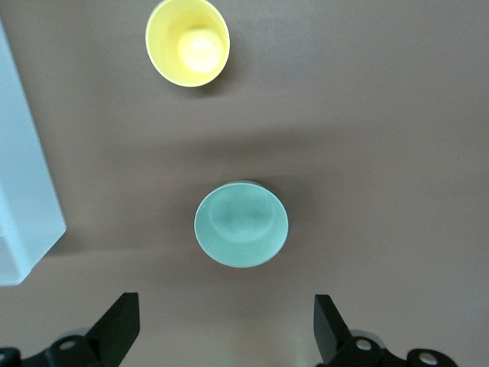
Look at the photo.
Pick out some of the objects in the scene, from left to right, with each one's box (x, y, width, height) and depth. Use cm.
light blue plastic bin: [0, 19, 66, 267]; 36.2 cm
yellow cup: [145, 0, 85, 87]; 33.3 cm
teal cup: [194, 181, 94, 87]; 42.5 cm

